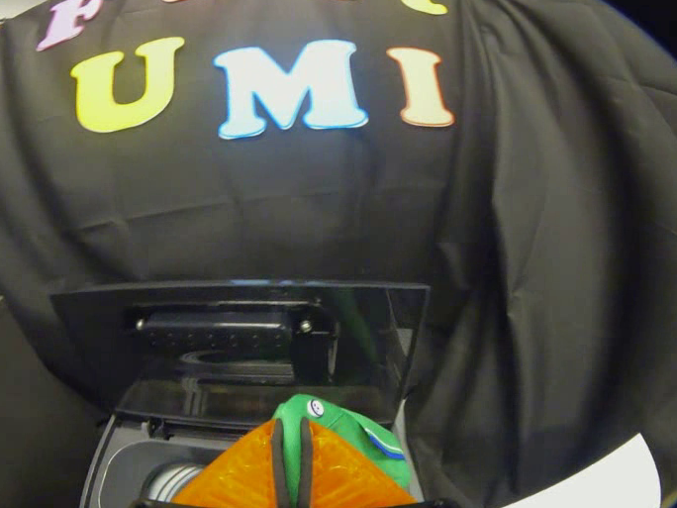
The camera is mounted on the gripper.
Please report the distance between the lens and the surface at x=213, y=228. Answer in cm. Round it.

Depth: 78 cm.

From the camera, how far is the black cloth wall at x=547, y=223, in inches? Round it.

The depth is 27 in.

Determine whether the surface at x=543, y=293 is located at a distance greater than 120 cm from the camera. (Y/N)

N

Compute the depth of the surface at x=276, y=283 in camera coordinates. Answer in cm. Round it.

Maybe 24 cm.

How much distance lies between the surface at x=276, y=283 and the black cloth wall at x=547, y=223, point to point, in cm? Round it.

Best guess: 73 cm.

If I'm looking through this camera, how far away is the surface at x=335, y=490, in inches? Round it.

Looks like 3 in.

